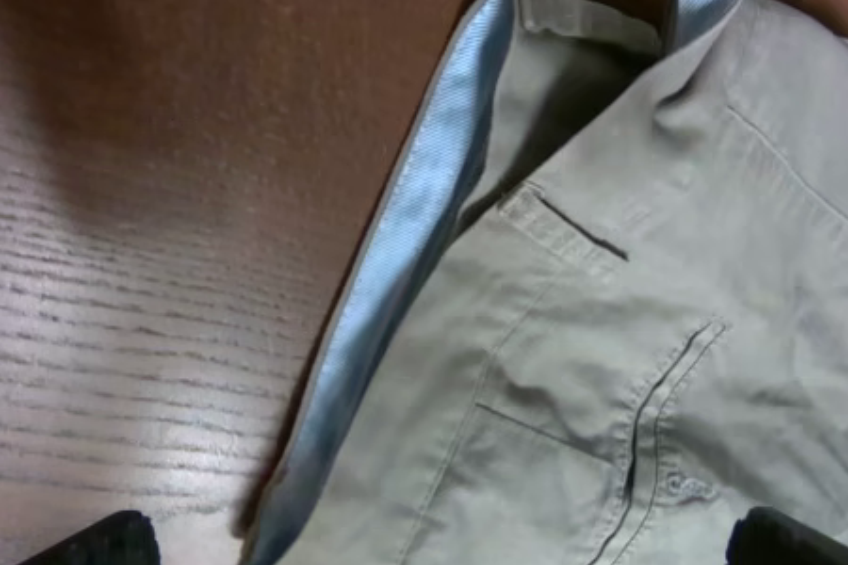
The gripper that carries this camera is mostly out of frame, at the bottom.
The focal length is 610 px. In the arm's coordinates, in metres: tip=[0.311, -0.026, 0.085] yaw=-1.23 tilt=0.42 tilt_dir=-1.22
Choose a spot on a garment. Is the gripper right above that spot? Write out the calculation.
Garment: at (718, 330)
Going straight down, the gripper lands at: (302, 299)
Error right in the picture ~ 0.154 m
Error up in the picture ~ -0.032 m
Picture right, in the arm's axes = (cos(yaw), sin(yaw)) = (cos(-1.23), sin(-1.23)) = (0.334, -0.942)
Picture up, in the arm's axes = (-sin(yaw), cos(yaw)) = (0.942, 0.334)
Move = error right * picture right + error up * picture up = 0.154 * (0.334, -0.942) + (-0.032) * (0.942, 0.334) = (0.021, -0.156) m
Target = tip + move = (0.311, -0.026) + (0.021, -0.156) = (0.332, -0.182) m
Length of the move = sqrt(0.021**2 + (-0.156)**2) = 0.157 m
Lined up (within 0.02 m)? 0.157 >= 0.02, so no
